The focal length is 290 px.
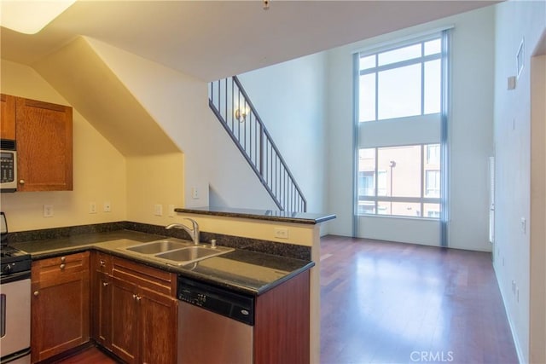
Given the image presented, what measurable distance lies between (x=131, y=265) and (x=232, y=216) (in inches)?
33.2

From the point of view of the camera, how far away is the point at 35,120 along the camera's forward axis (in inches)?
97.5

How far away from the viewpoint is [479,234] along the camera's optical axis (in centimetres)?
627

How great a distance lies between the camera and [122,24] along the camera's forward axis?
201cm

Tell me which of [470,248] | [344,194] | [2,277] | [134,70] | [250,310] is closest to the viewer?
[250,310]

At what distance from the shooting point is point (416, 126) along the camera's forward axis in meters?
6.94

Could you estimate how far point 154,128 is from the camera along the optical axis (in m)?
2.71

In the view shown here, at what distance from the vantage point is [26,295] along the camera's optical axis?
2.13 m

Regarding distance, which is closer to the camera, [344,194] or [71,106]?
[71,106]

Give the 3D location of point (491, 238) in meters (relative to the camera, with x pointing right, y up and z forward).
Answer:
(4.18, -1.08, 5.58)

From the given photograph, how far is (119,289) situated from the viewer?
7.62 ft

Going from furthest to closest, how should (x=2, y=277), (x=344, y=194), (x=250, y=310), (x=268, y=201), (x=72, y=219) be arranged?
1. (x=344, y=194)
2. (x=268, y=201)
3. (x=72, y=219)
4. (x=2, y=277)
5. (x=250, y=310)

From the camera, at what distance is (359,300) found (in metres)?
3.60

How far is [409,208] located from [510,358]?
4.87m

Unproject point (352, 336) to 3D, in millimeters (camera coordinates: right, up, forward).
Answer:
(763, -1476, 2793)

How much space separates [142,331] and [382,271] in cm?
384

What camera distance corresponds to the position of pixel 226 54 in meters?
2.48

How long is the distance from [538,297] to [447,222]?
4.99 metres

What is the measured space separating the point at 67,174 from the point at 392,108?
693 centimetres

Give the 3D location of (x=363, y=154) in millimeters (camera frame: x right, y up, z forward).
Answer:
(2393, 719, 7695)

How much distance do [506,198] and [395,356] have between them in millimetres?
2407

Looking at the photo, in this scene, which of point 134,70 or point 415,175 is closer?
point 134,70

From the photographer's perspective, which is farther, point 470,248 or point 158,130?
point 470,248
